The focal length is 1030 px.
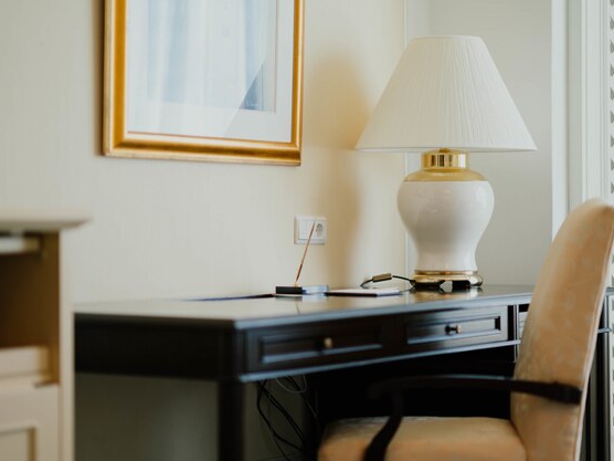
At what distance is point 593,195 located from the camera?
3.63 meters

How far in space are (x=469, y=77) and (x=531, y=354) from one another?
0.97 meters

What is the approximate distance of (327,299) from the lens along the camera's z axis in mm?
2610

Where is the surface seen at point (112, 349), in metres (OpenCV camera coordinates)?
(-0.40, 0.25, 2.13)

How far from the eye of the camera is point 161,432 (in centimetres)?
267

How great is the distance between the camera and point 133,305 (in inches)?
91.9

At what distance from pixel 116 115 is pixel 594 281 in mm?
1178

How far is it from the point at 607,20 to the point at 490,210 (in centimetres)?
104

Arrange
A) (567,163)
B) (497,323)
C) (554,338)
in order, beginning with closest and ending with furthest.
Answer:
(554,338)
(497,323)
(567,163)

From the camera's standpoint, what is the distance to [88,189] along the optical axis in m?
2.45

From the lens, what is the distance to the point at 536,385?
2.26m

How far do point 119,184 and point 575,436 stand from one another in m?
1.22

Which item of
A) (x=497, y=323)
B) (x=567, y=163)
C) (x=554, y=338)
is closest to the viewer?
(x=554, y=338)

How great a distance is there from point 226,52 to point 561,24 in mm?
1358

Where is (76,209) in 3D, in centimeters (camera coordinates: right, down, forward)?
(-42, -4, 186)

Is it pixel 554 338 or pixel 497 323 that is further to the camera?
pixel 497 323

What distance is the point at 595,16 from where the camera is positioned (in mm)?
3642

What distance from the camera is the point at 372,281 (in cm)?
306

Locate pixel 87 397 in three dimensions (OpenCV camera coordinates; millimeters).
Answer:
(-530, 403, 2490)

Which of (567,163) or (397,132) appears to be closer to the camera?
(397,132)

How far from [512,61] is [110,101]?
1598mm

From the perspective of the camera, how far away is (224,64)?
278 centimetres

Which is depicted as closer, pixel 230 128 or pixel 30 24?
pixel 30 24
